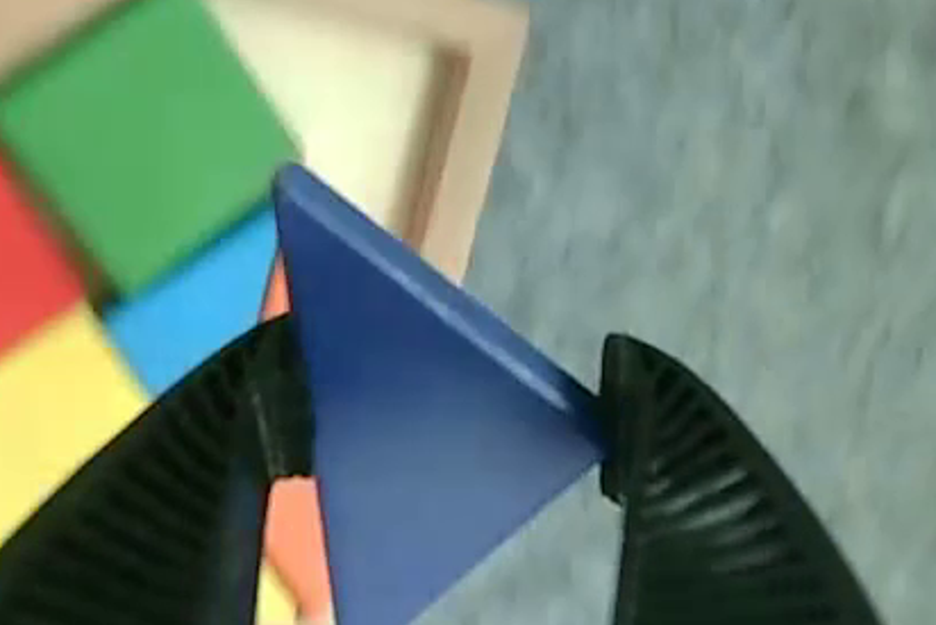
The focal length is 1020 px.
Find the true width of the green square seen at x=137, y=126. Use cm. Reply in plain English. 3.5 centimeters
